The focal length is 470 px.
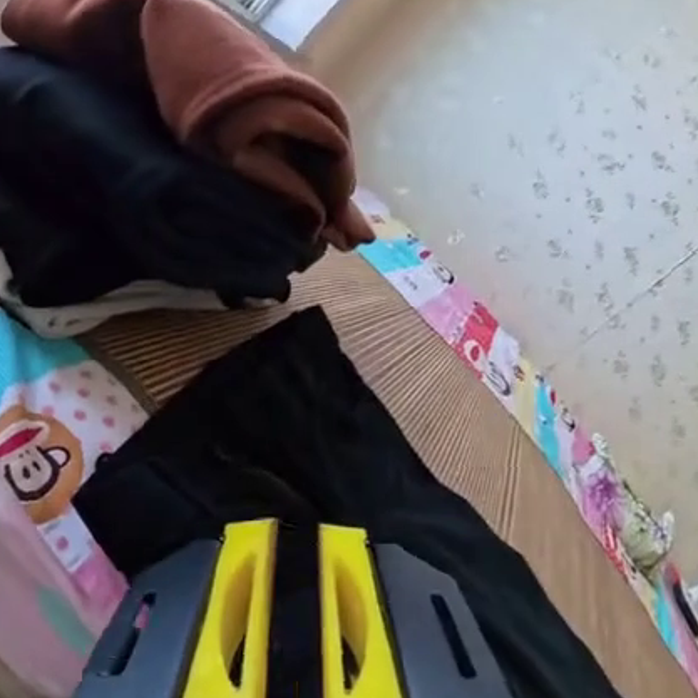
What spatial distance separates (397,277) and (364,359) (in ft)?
1.76

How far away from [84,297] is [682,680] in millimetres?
1390

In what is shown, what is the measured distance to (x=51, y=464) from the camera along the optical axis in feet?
0.74

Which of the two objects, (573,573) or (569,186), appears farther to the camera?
(569,186)

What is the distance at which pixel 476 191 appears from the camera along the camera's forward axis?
1.60 m

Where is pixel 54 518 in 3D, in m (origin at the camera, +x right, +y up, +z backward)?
(-0.158, -0.079, -0.210)

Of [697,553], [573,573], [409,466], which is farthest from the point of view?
[697,553]

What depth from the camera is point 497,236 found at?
5.256 feet

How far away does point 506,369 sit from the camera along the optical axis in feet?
4.34

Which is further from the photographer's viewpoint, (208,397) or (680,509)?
(680,509)

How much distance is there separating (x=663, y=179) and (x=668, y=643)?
4.511 ft

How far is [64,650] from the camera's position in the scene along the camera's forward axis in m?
0.22

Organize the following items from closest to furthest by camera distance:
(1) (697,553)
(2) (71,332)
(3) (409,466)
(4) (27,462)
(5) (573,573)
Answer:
(4) (27,462), (2) (71,332), (3) (409,466), (5) (573,573), (1) (697,553)

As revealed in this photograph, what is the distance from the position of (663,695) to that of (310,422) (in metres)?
0.96

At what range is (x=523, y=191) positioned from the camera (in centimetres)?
154.5

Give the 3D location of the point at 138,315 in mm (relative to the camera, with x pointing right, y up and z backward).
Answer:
(-172, 37, -381)

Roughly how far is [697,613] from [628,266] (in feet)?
3.96

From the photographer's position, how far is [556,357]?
5.197ft

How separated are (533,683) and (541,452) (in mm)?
677

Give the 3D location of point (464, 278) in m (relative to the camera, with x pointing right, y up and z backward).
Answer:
(0.394, 0.256, -1.667)

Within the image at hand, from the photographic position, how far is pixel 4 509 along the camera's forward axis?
20.6 centimetres

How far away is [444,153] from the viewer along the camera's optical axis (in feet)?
5.32

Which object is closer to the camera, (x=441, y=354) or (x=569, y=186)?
(x=441, y=354)
